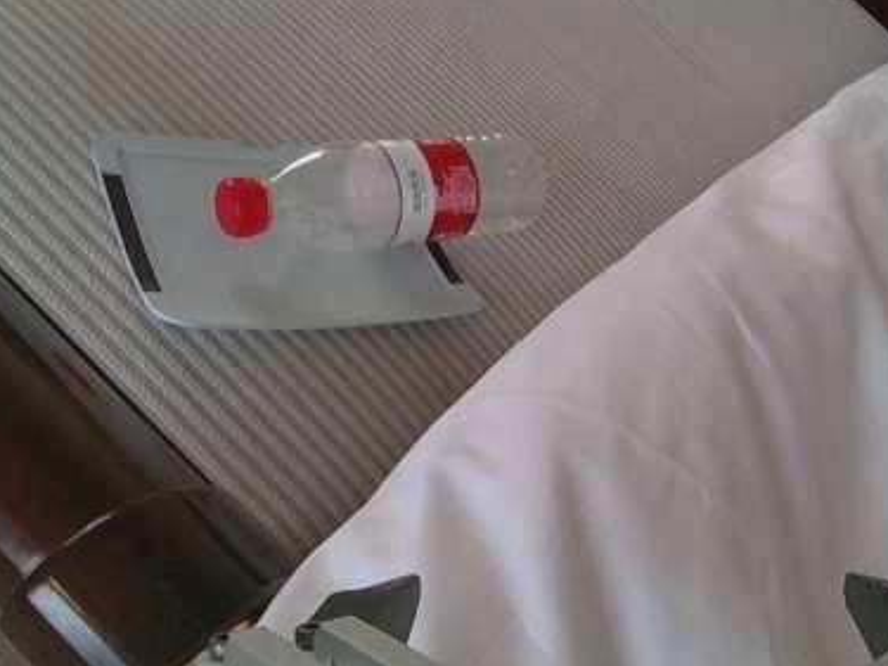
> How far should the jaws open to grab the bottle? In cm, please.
Approximately 5.9 cm.
